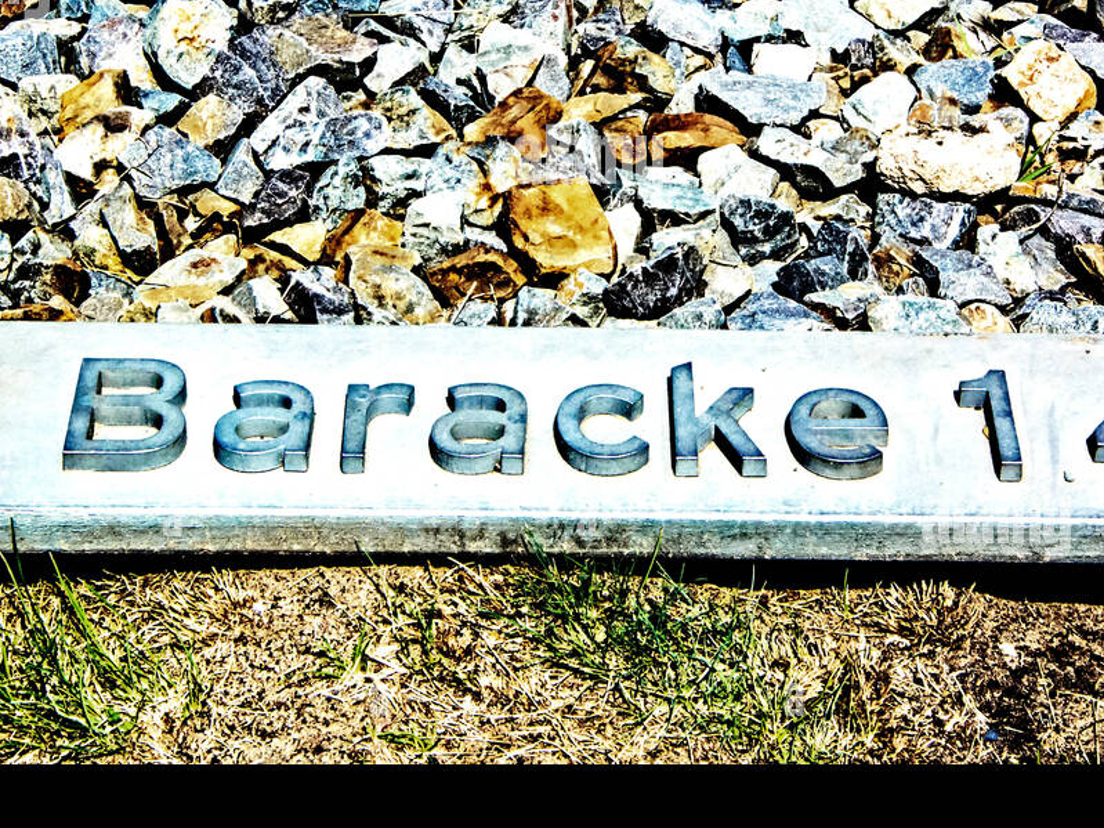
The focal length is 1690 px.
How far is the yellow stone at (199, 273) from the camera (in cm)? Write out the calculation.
Edge pixels: (146, 303), (234, 255)
Actual size: about 13.4 cm
Size in the image = sqrt((234 - 146)^2 + (303 - 255)^2) = 100 px
Distance = focal length * actual size / size in the image = 1690 * 13.4 / 100 = 226.5 cm
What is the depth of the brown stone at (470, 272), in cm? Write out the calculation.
Edge pixels: (427, 281), (520, 268)
Actual size: about 12.8 cm
Size in the image = sqrt((520 - 427)^2 + (281 - 268)^2) = 94 px
Distance = focal length * actual size / size in the image = 1690 * 12.8 / 94 = 230.1 cm
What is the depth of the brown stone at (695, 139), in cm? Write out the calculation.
Edge pixels: (648, 140), (744, 137)
Actual size: about 13.9 cm
Size in the image = sqrt((744 - 648)^2 + (140 - 137)^2) = 96 px
Distance = focal length * actual size / size in the image = 1690 * 13.9 / 96 = 244.7 cm
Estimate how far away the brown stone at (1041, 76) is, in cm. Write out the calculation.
Edge pixels: (1022, 48), (1083, 111)
Actual size: about 13.1 cm
Size in the image = sqrt((1083 - 1022)^2 + (111 - 48)^2) = 88 px
Distance = focal length * actual size / size in the image = 1690 * 13.1 / 88 = 251.6 cm
